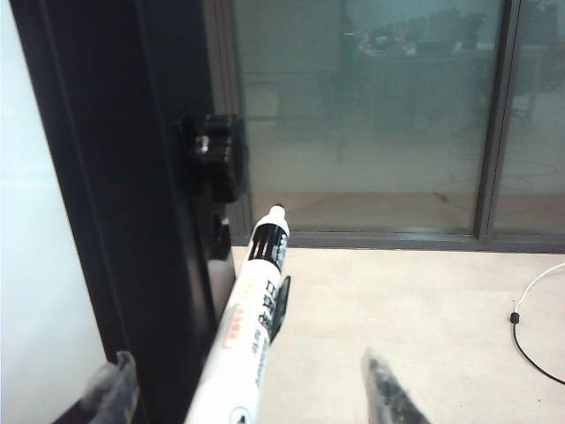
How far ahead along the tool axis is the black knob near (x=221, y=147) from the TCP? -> 2.0 cm.
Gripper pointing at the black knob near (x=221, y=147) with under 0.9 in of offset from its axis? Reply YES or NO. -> NO.
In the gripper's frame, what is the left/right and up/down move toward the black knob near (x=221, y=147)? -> 0.6 cm left, 4.8 cm up.
